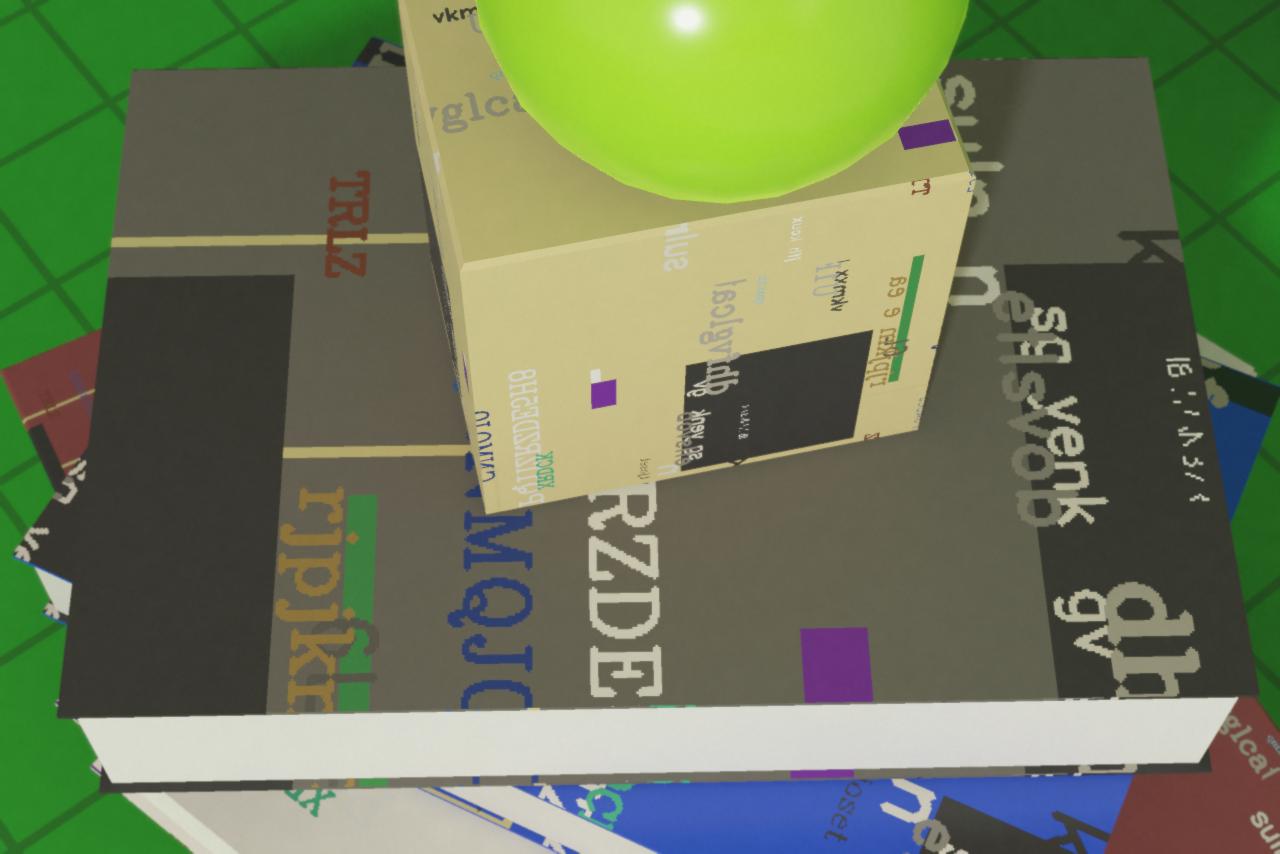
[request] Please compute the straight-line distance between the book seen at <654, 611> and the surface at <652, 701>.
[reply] 1.5 centimeters
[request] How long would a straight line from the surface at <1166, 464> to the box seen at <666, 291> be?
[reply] 9.8 centimeters
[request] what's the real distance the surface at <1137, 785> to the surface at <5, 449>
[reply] 28.3 centimeters
